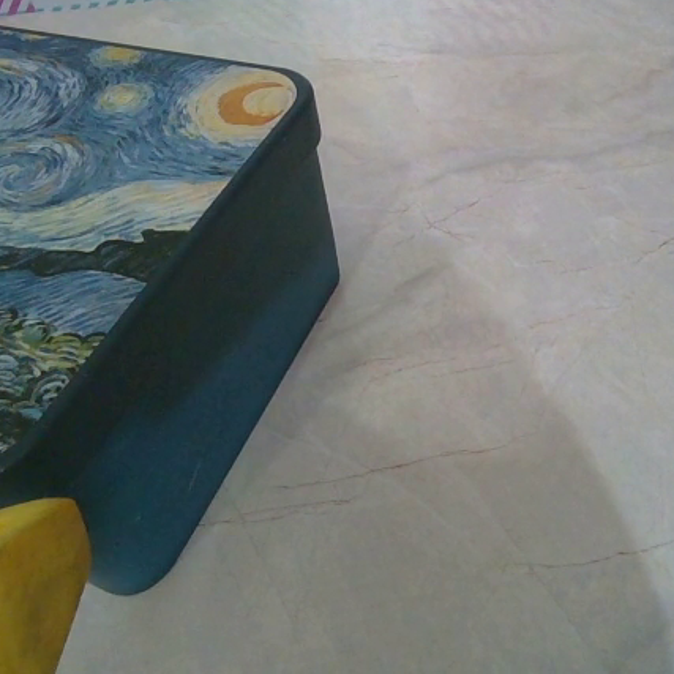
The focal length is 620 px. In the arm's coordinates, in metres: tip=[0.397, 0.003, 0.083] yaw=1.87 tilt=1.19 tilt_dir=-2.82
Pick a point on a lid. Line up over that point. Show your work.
Lid: at (56, 161)
Where the gripper would land: (412, 645)
Error right in the image ≈ -0.083 m
Error up in the image ≈ 0.090 m
Image right, in the arm's axes = (cos(yaw), sin(yaw)) = (cos(1.87), sin(1.87)) = (-0.295, 0.956)
Image up, in the arm's axes = (-sin(yaw), cos(yaw)) = (-0.956, -0.295)
Move = error right × image right + error up × image up = -0.083 × (-0.295, 0.956) + 0.090 × (-0.956, -0.295) = (-0.062, -0.106) m
Goal = tip + move = (0.397, 0.003) + (-0.062, -0.106) = (0.335, -0.103) m
Distance to move = √((-0.062)² + (-0.106)²) = 0.123 m
Lined up already (within 0.02 m)? 0.123 ≥ 0.02, so no
